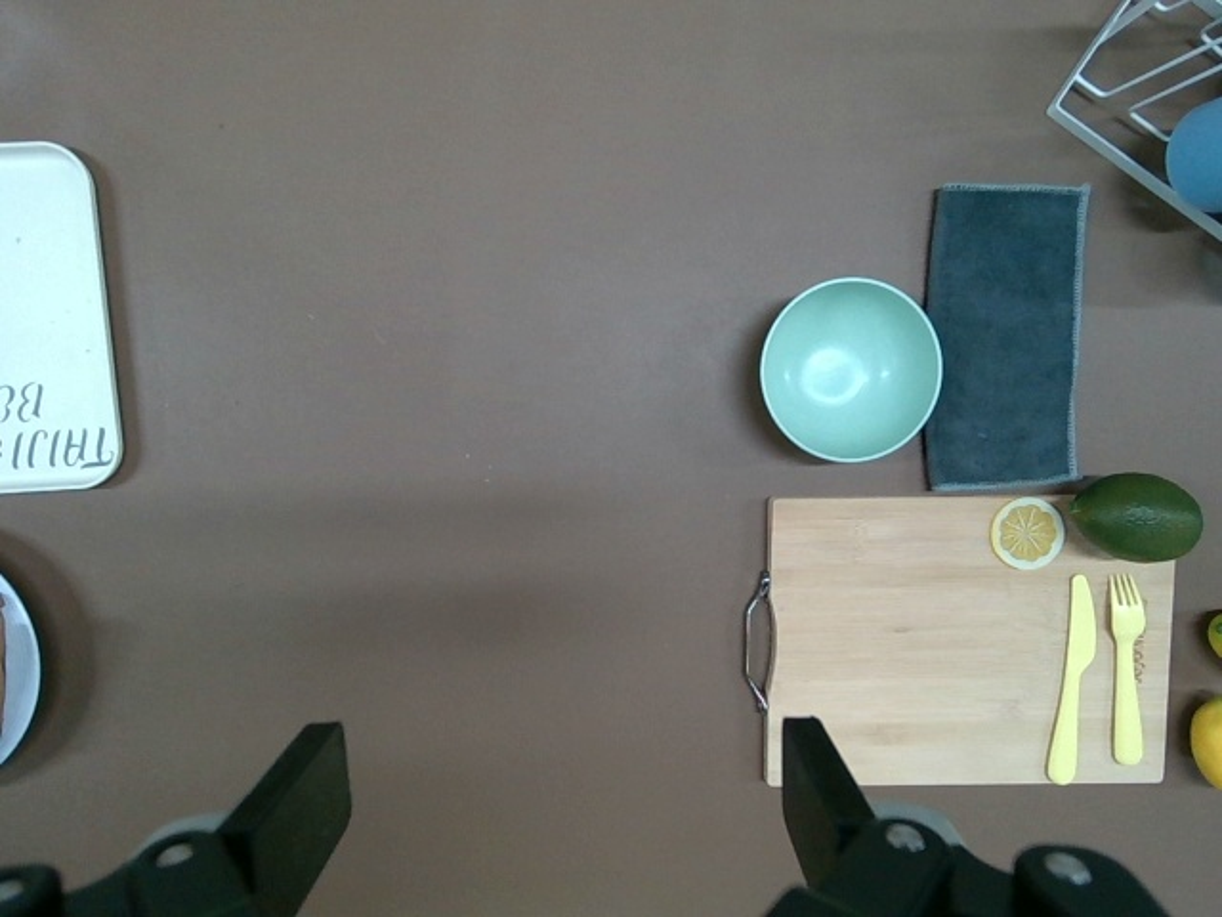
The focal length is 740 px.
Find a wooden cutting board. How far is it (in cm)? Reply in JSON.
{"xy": [923, 648], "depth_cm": 59.3}
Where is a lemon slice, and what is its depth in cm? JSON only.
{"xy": [1028, 530], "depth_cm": 58.3}
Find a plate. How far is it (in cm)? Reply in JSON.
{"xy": [62, 440], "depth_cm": 58.1}
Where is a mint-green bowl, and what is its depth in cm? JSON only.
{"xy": [850, 367], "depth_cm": 57.5}
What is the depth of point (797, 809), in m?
0.14
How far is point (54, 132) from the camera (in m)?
0.57
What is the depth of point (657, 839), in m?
0.61
